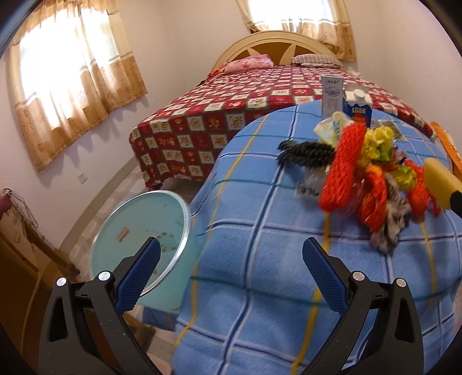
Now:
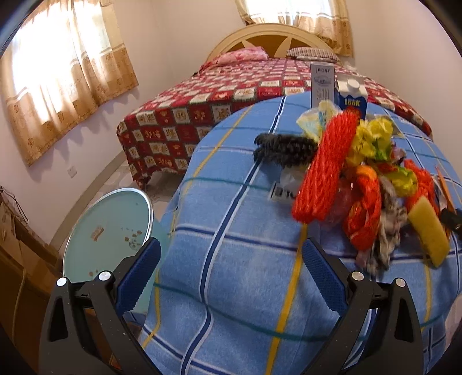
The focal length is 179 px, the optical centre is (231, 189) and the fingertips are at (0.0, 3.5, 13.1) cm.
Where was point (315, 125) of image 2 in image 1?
[330, 133]
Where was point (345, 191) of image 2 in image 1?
[358, 186]
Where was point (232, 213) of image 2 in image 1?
[267, 208]
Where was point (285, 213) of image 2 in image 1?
[310, 206]
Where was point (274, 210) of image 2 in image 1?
[301, 204]
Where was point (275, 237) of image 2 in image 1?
[305, 225]
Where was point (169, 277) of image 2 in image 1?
[209, 268]
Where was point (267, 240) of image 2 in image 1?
[298, 228]
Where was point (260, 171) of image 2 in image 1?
[284, 173]
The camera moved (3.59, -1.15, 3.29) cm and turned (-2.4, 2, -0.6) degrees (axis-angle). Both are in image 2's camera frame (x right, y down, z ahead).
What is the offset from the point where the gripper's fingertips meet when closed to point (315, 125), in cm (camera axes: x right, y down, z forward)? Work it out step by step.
Same point in image 1: (330, 133)
Lens distortion: too large to triangulate
Depth ≈ 20.0 cm
Right of the camera ≈ 10.8 cm
Down from the camera ≈ -8.2 cm
Offset = (right, down, depth) - fingertips = (10.8, -8.2, 20.0) - (0.0, 3.5, 13.1) = (10.8, -11.7, 6.9) cm
Between the fingers? no
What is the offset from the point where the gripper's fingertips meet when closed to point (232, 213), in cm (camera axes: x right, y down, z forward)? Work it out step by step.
Same point in image 1: (267, 208)
Lens distortion: small
Corrected for the turn = (267, 208) rotated by (2.4, -2, 0.6) degrees = (260, 201)
Parallax in x = 260 - 232 = 28 px
Pixels from centre = 260 - 231 = 29 px
Depth = (focal length · move right - pixels from centre · move ahead) / parallax = (179 · 3.59 - 29 · 3.29) / 28 = (642.61 - 95.41) / 28 = 547.2 / 28 = 19.5 cm
Right of the camera = (x - centre x) · depth / focal length = (232 - 231) · 19.5 / 179 = 0.1 cm
Down from the camera = (y - centre y) · depth / focal length = (213 - 189) · 19.5 / 179 = 2.6 cm
Offset = (right, down, depth) - fingertips = (0.1, 2.6, 19.5) - (0.0, 3.5, 13.1) = (0.1, -0.9, 6.4) cm
Between the fingers? no
